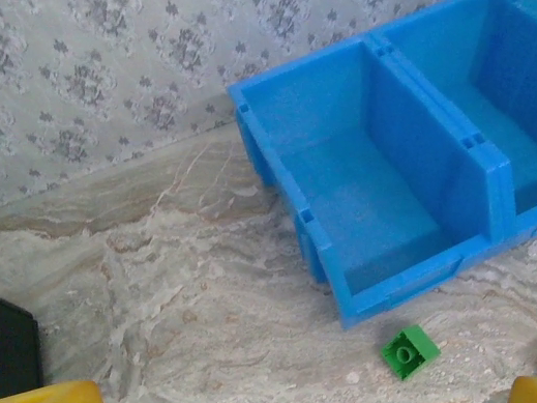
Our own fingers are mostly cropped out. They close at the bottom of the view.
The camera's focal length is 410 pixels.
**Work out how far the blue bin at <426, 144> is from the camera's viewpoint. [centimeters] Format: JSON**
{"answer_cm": 36.8}

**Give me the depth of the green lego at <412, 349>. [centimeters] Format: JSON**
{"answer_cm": 33.7}

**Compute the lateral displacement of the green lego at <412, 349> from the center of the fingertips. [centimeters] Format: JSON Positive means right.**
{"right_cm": 9.2}

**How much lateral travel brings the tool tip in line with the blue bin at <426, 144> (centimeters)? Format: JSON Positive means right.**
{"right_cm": 11.3}

